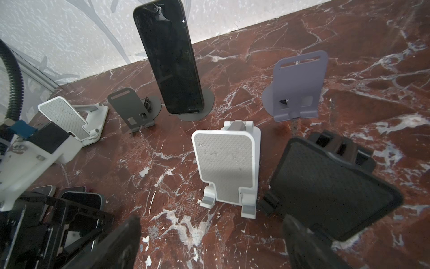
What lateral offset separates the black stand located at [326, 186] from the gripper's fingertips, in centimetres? Right by 9.0 centimetres.
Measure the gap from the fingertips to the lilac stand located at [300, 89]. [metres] 0.193 metres.
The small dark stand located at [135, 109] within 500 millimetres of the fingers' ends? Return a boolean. True
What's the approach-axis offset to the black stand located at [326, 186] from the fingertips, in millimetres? 24 millimetres.
